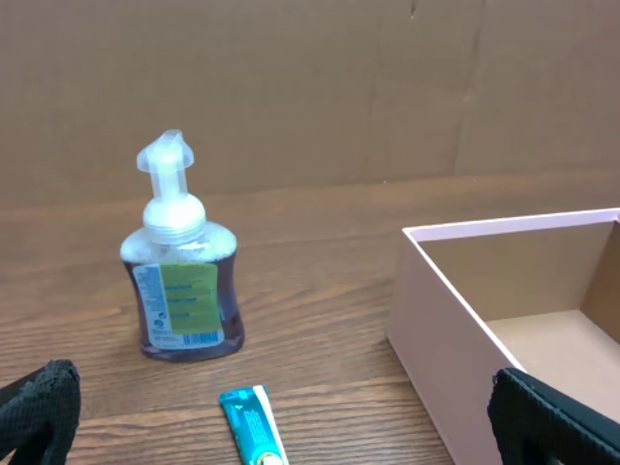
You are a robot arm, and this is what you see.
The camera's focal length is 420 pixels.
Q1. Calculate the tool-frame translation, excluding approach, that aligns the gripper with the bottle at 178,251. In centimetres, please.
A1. left: 7.3cm and down: 6.0cm

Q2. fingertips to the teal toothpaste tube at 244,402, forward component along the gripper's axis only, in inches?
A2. around 5.4in

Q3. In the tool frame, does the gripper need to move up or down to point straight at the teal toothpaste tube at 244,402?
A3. down

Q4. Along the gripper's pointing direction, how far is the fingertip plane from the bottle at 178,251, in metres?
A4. around 0.175m

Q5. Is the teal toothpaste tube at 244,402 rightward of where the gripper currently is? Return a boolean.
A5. false

